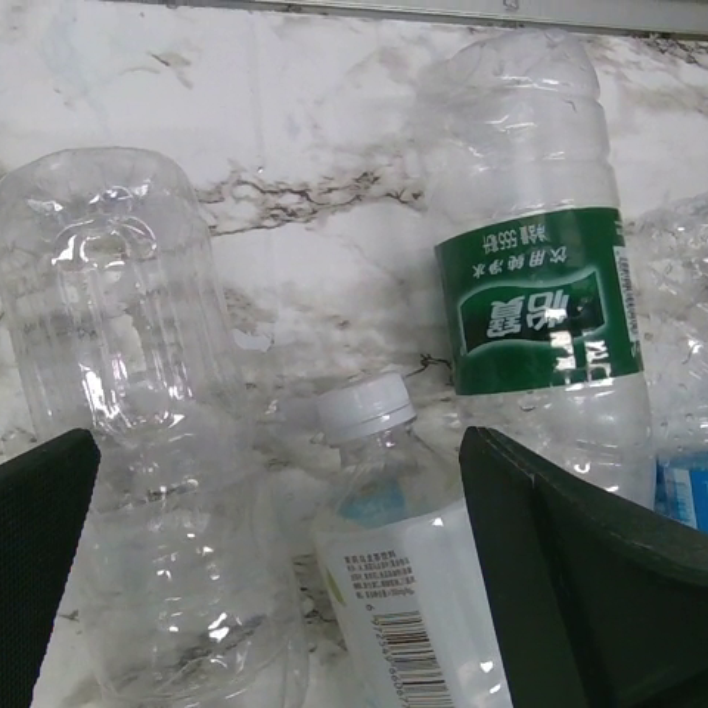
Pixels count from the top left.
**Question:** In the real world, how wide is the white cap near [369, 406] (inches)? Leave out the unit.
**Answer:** 0.7

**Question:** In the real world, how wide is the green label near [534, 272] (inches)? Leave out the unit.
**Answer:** 2.3

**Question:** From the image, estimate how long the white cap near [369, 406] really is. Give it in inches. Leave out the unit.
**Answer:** 1.2

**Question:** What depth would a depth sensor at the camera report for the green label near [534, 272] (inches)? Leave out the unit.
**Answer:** 7.9

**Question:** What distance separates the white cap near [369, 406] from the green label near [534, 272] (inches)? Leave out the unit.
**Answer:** 2.7

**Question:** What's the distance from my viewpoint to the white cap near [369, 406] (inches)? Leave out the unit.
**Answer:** 7.9

